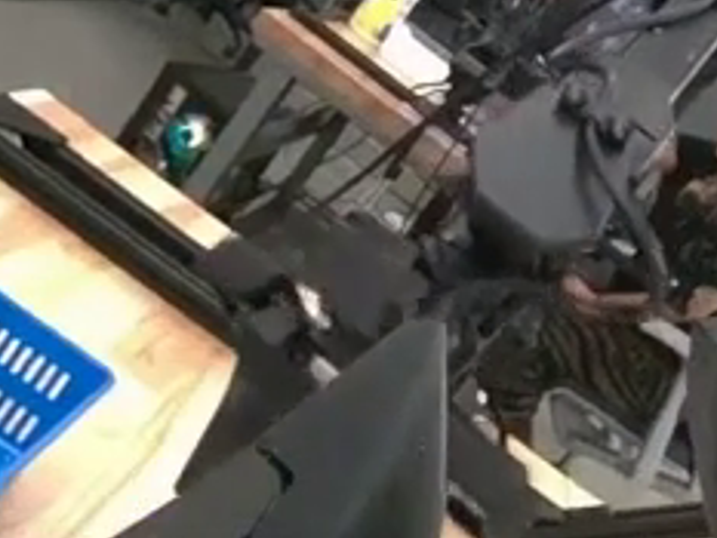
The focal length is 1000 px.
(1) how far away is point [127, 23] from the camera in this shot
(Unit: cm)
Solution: 438.5cm
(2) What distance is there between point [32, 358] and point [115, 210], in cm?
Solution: 27.5cm
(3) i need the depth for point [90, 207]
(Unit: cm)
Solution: 73.8cm
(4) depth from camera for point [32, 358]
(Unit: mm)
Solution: 499mm
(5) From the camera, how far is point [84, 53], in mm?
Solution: 3745mm
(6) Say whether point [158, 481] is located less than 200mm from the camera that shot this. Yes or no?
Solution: no
